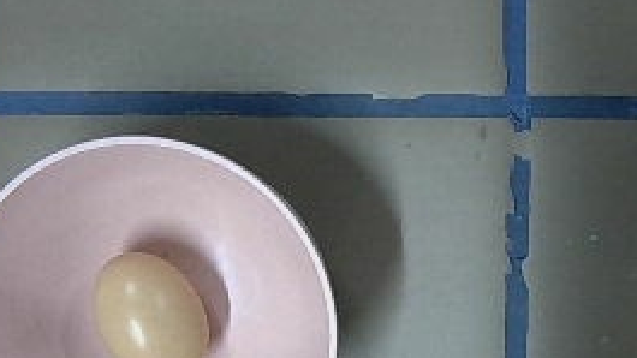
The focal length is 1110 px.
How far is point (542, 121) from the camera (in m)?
0.476
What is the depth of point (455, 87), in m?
0.475
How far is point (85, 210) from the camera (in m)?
0.463
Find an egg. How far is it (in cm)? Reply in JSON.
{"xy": [150, 315], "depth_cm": 45.6}
